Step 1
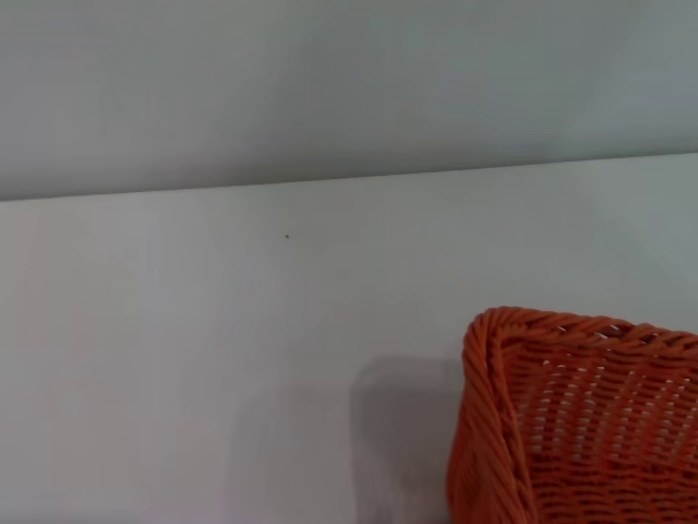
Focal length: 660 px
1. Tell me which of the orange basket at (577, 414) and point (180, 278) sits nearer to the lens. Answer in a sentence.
It looks like the orange basket at (577, 414) is nearer.
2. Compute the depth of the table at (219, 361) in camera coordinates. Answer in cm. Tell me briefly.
About 35.5 centimeters.
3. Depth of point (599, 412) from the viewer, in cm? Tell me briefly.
About 33.6 centimeters from the camera.
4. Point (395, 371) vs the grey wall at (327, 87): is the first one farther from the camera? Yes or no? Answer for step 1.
no
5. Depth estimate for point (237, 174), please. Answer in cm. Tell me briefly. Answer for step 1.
About 47.1 centimeters.
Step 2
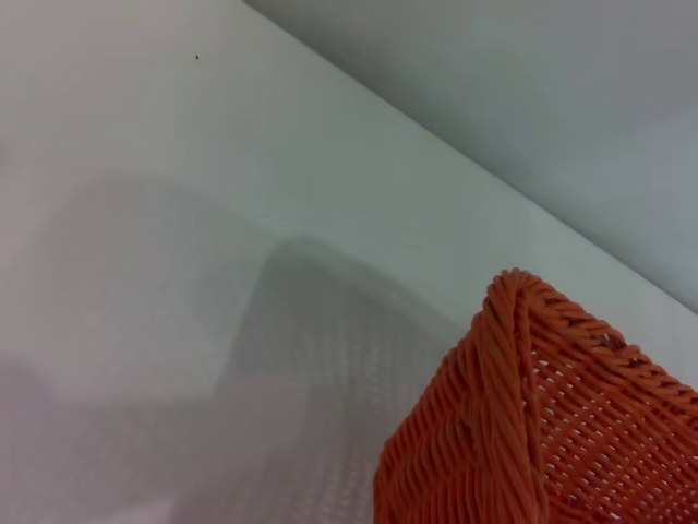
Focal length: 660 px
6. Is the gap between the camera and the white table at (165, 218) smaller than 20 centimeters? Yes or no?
no
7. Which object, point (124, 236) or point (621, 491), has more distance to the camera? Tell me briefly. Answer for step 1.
Point (124, 236).
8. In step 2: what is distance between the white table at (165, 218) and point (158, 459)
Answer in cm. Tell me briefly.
10.0 centimeters or so.
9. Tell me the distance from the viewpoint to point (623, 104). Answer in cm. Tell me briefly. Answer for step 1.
Somewhere near 51.8 centimeters.
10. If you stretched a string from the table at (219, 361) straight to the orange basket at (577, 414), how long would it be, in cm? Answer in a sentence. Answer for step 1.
I get 18.6 centimeters.
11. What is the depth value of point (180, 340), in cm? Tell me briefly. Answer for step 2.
About 27.1 centimeters.
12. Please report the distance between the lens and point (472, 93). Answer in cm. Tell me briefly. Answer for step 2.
41.6 centimeters or so.
